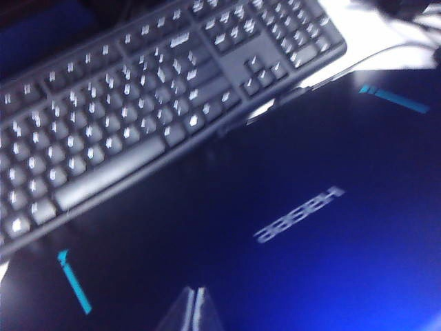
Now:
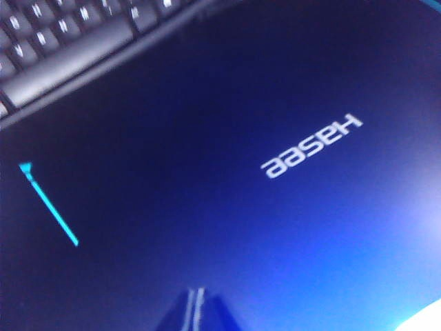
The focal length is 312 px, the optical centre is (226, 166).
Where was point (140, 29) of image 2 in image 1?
[170, 143]
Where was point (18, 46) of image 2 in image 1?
[71, 160]
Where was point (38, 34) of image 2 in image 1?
[89, 149]
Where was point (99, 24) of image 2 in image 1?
[137, 141]
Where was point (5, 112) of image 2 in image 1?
[53, 214]
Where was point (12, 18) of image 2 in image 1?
[69, 138]
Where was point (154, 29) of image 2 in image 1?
[181, 143]
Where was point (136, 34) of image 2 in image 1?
[167, 147]
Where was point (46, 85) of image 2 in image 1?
[90, 190]
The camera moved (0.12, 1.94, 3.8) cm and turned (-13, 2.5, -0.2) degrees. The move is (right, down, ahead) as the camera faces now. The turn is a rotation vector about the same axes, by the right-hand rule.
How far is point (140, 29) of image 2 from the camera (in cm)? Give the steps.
In image 1: (170, 143)
Lens distortion: small
Without the rotation = (170, 143) rotated by (13, -2.5, 0.2) degrees = (153, 69)
Disparity in y = 69 − 29 = 40 px
Pixels from centre = 69 − 166 = -97 px
Depth = (focal length × move down − pixels from centre × move ahead) ÷ disparity = (312 × 1.94 − (-97) × 3.8) ÷ 40 = (605.28 − (-368.6)) ÷ 40 = 973.88 ÷ 40 = 24.3 cm
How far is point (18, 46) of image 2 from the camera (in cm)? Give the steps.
In image 1: (71, 160)
Lens distortion: small
Without the rotation = (71, 160) rotated by (13, -2.5, 0.2) degrees = (48, 86)
Disparity in y = 86 − 46 = 40 px
Pixels from centre = 86 − 166 = -80 px
Depth = (focal length × move down − pixels from centre × move ahead) ÷ disparity = (312 × 1.94 − (-80) × 3.8) ÷ 40 = (605.28 − (-304)) ÷ 40 = 909.28 ÷ 40 = 22.7 cm
